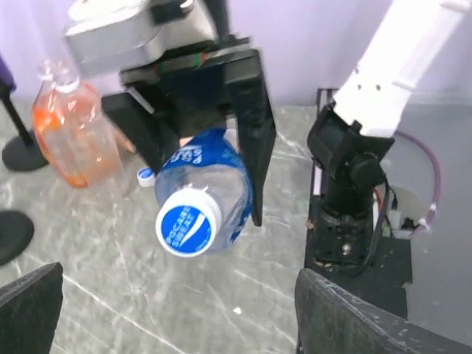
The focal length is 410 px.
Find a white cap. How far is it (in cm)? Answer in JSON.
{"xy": [188, 225], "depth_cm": 19.1}
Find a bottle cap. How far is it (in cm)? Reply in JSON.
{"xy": [141, 174], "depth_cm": 65.1}
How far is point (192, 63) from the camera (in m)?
0.228
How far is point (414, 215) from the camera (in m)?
0.533
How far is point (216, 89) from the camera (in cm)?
24.7
